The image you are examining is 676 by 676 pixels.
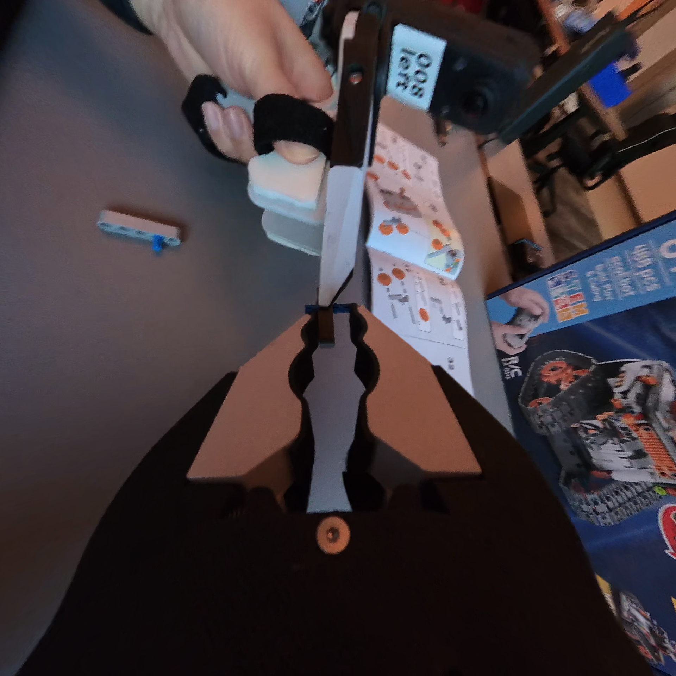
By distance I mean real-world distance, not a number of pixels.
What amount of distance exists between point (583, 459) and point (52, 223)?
407mm

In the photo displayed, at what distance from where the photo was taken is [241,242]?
0.653ft

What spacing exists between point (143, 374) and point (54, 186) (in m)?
0.112

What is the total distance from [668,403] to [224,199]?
13.94 inches

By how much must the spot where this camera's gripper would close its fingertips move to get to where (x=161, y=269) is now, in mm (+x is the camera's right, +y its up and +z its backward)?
(-103, 27, -15)

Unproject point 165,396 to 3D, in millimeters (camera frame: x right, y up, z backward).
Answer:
(-91, -31, -150)

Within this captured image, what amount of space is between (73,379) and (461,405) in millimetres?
169

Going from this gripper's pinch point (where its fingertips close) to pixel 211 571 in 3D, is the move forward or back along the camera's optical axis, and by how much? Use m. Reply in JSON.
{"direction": "back", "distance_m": 0.107}

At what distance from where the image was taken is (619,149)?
2118 mm

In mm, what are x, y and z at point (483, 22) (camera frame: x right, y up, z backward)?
(78, 169, -152)

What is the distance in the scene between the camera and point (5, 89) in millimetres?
153

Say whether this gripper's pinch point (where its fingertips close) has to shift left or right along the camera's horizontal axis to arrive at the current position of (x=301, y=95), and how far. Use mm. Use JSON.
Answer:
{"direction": "left", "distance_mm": 19}

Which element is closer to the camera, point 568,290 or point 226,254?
point 226,254

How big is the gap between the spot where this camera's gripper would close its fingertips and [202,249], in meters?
0.102

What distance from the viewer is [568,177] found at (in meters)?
3.632

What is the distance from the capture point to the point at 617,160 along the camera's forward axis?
2.165 metres

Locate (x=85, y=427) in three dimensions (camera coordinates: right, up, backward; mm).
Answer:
(-117, -42, -131)

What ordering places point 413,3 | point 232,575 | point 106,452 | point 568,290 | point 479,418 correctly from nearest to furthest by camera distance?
point 232,575 → point 479,418 → point 106,452 → point 413,3 → point 568,290

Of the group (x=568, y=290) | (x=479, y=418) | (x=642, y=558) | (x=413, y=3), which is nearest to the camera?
(x=479, y=418)

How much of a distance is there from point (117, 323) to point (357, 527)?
0.525 ft

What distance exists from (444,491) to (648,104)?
8070 millimetres

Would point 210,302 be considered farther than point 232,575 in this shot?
Yes

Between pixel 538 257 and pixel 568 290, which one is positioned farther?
pixel 538 257

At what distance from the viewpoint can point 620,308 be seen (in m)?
0.237

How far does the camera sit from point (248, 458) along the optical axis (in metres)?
0.067

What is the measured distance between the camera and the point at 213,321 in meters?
0.174

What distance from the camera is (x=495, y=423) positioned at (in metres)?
0.076
